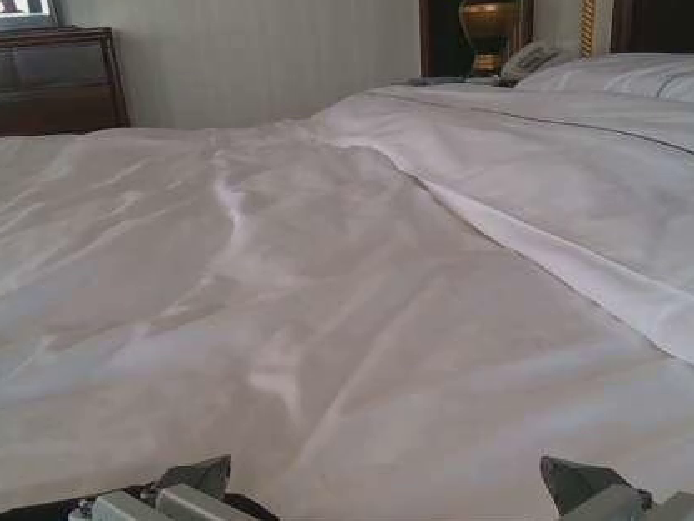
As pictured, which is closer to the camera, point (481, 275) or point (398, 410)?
point (398, 410)

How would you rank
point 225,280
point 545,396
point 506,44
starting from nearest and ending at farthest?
point 545,396 → point 225,280 → point 506,44

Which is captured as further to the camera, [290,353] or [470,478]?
[290,353]

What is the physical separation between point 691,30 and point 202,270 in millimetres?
1653

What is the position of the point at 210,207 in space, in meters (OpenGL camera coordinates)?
(-0.164, 0.062, -0.795)

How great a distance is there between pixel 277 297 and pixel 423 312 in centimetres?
11.7

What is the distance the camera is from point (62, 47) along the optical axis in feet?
9.027

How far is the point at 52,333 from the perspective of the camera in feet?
1.554

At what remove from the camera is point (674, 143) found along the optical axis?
0.628 meters

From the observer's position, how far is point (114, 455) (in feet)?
1.093

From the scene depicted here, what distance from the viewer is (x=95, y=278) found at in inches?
22.51

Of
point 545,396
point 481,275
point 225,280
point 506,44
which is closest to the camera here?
point 545,396

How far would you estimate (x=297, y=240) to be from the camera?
2.047 feet

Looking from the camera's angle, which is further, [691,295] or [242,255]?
[242,255]

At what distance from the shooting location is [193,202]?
0.821 meters

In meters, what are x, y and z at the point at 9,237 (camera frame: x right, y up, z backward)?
(-0.358, 0.024, -0.697)

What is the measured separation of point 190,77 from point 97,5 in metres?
0.512

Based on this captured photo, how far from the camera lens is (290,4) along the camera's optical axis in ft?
11.092

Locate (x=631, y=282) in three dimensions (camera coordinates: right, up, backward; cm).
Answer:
(18.2, -1.4, -41.4)

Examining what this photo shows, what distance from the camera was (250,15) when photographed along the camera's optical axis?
10.987ft

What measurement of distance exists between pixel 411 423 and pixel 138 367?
0.188 metres

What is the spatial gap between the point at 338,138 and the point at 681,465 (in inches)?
38.24

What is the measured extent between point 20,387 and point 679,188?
50.8cm
